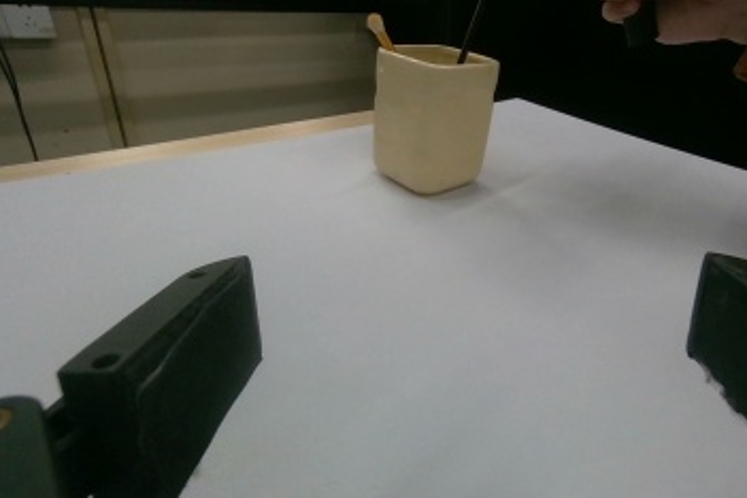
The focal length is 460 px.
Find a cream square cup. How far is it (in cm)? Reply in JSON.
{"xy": [435, 90], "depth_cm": 34.8}
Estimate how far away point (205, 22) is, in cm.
135.2
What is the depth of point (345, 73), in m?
1.752
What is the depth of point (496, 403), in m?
0.220
